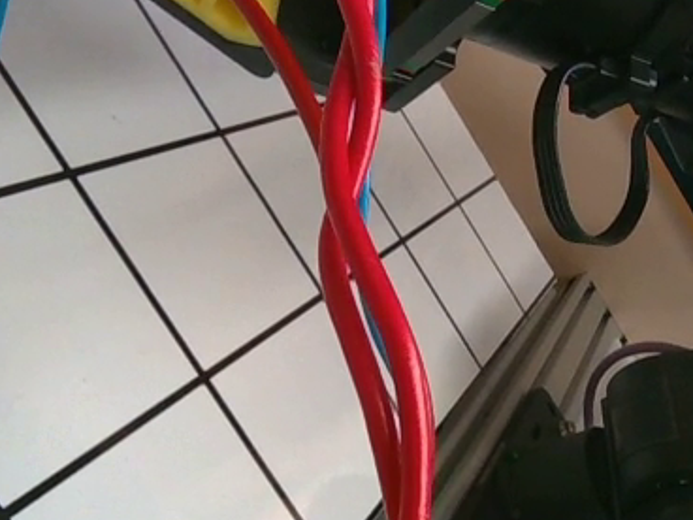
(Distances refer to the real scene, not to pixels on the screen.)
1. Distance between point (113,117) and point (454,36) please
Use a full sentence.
Taking depth into account, point (113,117) and point (454,36) are 22.1 centimetres apart.
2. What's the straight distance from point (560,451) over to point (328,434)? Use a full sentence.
Point (560,451) and point (328,434) sit about 13.7 centimetres from each other.
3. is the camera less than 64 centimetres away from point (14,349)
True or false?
True.
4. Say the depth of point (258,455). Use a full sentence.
Along the camera's viewing axis, point (258,455) is 31.7 centimetres out.
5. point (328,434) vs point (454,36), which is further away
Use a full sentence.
Of point (328,434) and point (454,36), the one sitting further away is point (328,434).
